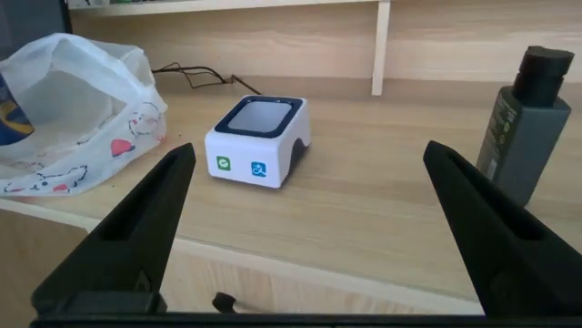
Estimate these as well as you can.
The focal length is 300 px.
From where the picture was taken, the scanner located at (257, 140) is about 32 cm away.
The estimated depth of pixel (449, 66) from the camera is 57 cm.
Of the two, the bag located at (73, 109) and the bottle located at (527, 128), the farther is the bag.
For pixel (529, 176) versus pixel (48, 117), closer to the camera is pixel (529, 176).
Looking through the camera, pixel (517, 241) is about 7 cm away.
